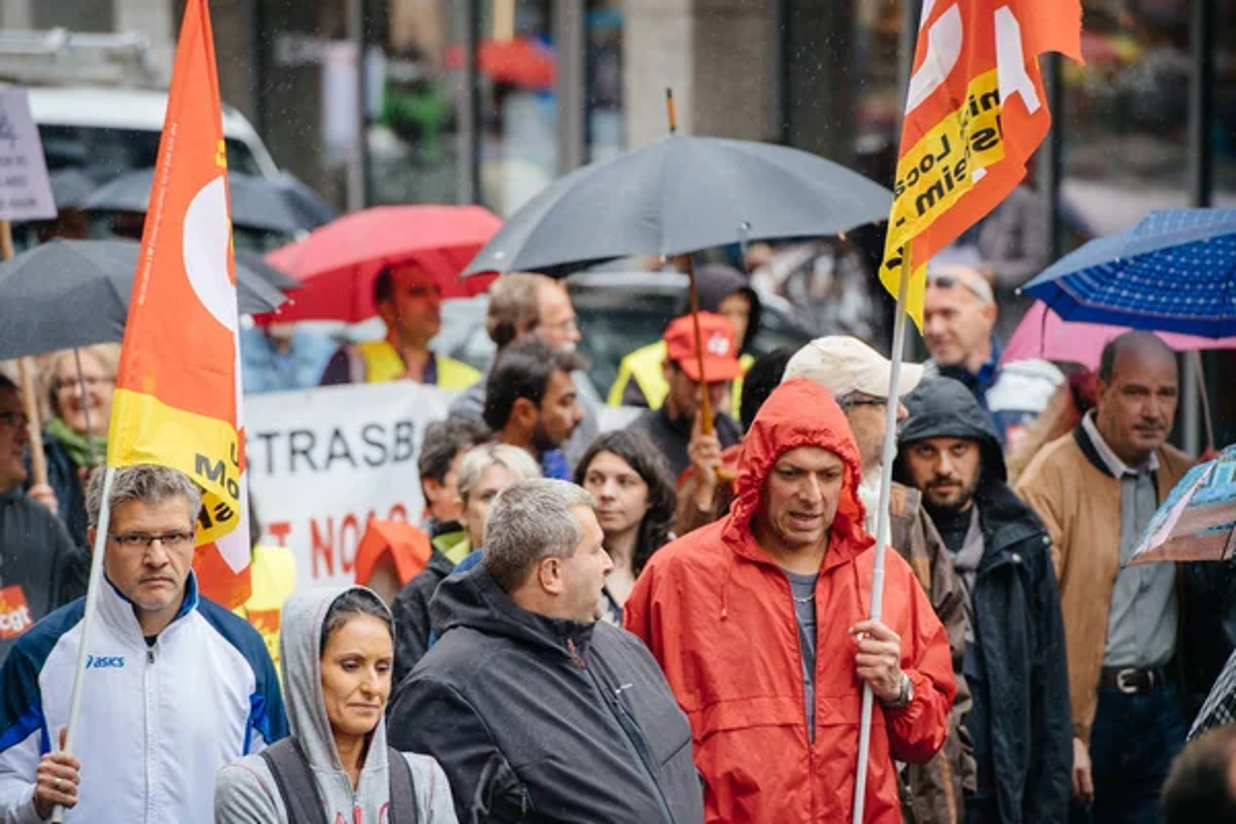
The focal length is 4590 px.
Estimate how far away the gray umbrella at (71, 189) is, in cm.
2560.9
